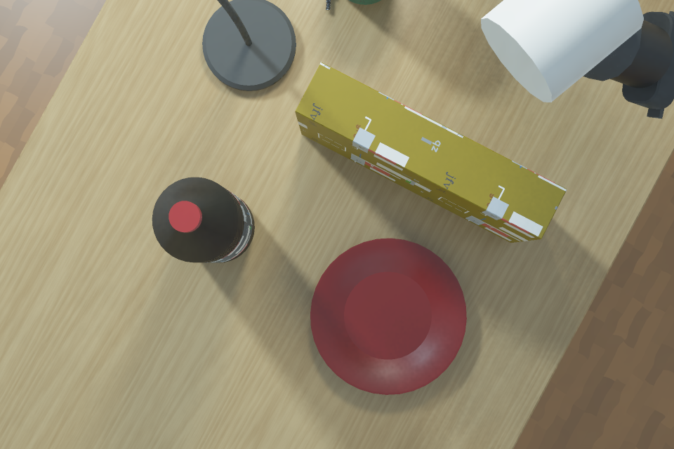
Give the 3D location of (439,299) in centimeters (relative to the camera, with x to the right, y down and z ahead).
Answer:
(12.5, 9.1, 136.9)

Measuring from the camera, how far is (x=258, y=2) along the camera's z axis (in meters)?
1.373

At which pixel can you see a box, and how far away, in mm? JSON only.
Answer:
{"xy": [427, 157], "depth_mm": 1173}

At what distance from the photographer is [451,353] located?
135.6 cm

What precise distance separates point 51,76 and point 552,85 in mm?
1457

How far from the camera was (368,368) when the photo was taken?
1365 millimetres

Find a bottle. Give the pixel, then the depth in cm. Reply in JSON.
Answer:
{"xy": [202, 222], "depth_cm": 109.2}

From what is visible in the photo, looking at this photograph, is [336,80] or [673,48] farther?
[336,80]

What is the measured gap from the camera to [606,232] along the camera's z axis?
1381 mm

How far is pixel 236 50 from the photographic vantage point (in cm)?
137.1

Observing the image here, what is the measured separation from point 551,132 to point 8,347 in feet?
2.358

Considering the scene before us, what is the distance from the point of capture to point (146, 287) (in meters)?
1.380

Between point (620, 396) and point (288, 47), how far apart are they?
45.31 inches

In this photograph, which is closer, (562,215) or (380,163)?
(380,163)

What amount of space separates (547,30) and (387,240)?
1.536 feet

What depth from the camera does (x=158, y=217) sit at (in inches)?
44.59

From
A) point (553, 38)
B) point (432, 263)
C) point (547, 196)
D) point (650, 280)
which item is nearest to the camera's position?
point (553, 38)

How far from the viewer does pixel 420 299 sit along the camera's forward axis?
54.11 inches

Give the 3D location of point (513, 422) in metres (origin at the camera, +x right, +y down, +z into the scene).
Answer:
(0.216, 0.243, 1.373)
